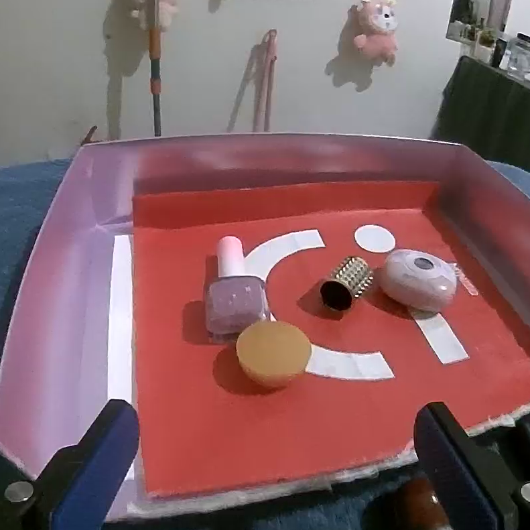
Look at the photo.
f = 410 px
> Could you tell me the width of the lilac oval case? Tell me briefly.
Edge to edge, the lilac oval case spans 50 millimeters.
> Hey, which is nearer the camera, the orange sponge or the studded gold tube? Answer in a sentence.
Between the orange sponge and the studded gold tube, the lens is nearest to the orange sponge.
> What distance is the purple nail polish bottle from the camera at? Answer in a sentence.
The estimated depth of the purple nail polish bottle from the camera is 227 millimeters.
